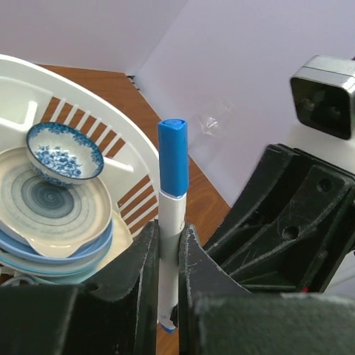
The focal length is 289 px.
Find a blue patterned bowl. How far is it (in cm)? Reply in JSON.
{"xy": [64, 151], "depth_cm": 48.6}
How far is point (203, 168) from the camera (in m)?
0.994
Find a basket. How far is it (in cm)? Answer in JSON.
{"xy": [117, 121], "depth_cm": 51.5}
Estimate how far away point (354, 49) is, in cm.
70.1
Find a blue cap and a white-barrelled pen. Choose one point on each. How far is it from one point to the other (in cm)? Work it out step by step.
Blue cap: at (171, 155), depth ~ 11.3 cm
White-barrelled pen: at (171, 214), depth ~ 12.6 cm
Offset in the image plane ~ 2.4 cm
Depth offset = 12.6 - 11.3 = 1.3 cm
Straight-line distance = sqrt(offset in the image plane**2 + depth offset**2) = sqrt(2.4**2 + 1.3**2) = 2.7 cm
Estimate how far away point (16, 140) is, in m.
0.429
